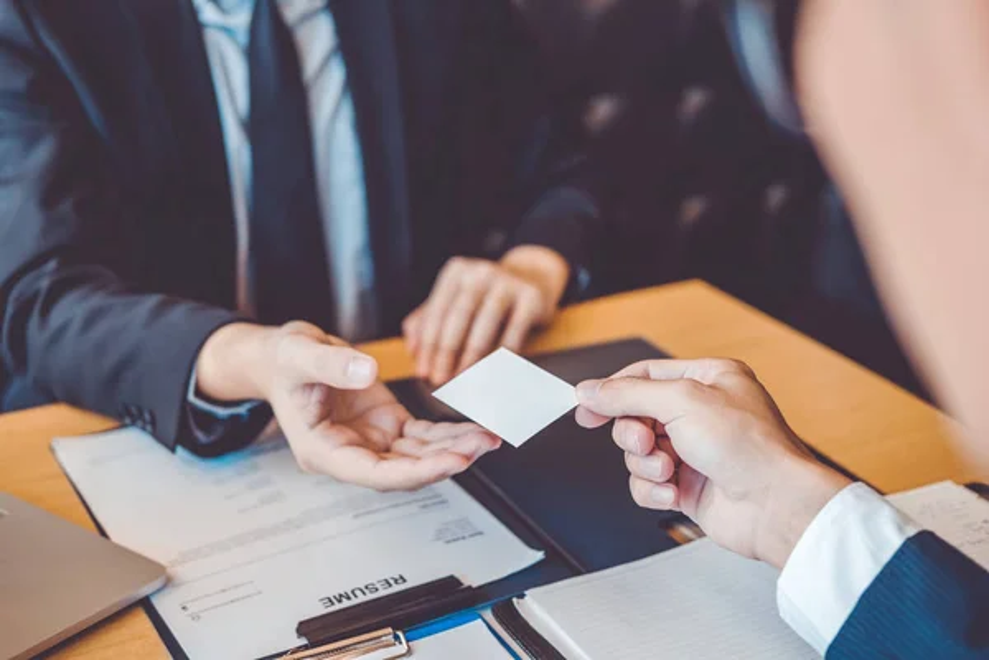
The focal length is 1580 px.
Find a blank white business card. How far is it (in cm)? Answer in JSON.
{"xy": [508, 396], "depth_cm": 86.9}
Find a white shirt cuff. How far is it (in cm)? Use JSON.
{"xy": [838, 561], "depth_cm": 76.9}
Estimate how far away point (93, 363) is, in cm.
103.9
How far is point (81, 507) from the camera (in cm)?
92.6
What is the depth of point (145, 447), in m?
0.999
